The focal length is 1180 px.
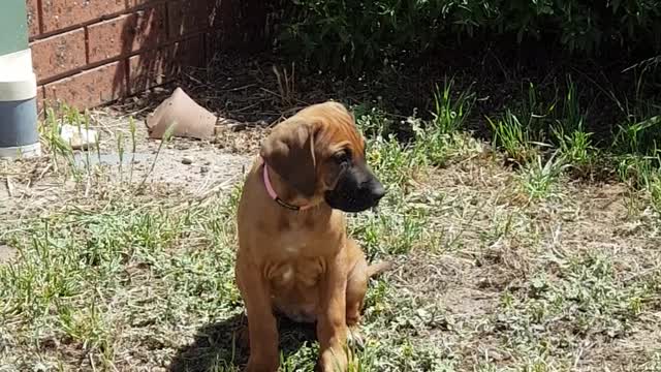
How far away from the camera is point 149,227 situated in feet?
15.0

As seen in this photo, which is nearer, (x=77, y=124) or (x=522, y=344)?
(x=522, y=344)

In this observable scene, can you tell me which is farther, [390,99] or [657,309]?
[390,99]

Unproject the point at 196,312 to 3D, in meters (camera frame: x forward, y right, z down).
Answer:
(4.11, -0.47, 0.44)

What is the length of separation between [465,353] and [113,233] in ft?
4.92

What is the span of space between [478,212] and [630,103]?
5.13 ft

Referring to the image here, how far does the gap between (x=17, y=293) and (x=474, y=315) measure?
5.26 ft

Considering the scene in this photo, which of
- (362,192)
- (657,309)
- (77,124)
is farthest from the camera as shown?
(77,124)

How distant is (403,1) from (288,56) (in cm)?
89

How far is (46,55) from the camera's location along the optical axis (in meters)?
5.81

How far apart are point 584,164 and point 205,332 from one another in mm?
2216

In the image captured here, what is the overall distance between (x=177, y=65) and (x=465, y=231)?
2.54 metres

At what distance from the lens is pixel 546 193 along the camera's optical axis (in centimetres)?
513

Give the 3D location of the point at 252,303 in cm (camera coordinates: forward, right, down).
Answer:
(361, -24, 36)

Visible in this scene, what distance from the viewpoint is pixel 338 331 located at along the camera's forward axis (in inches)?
145

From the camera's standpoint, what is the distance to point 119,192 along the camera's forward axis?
16.5 ft

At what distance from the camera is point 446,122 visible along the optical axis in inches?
223

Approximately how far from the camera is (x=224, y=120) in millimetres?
6152

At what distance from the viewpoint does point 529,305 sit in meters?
4.19

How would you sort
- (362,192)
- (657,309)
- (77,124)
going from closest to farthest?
(362,192) → (657,309) → (77,124)

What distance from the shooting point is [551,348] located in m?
3.95

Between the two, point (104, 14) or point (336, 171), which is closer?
point (336, 171)

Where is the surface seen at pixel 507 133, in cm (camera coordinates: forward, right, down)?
(560, 84, -25)
